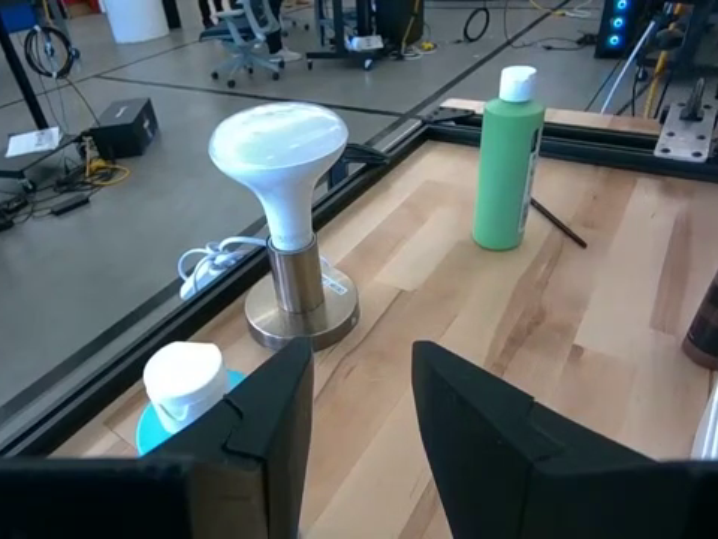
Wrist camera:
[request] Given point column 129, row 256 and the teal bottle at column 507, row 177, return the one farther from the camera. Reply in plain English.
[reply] Point column 129, row 256 is further away.
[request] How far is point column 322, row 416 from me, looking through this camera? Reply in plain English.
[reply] I'd say 33 cm.
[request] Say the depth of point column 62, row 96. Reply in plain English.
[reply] Point column 62, row 96 sits about 352 cm away.
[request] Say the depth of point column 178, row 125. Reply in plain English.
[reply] I'd estimate 320 cm.
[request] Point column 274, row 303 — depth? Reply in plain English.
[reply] About 41 cm.
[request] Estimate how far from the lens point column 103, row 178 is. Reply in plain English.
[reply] About 262 cm from the camera.
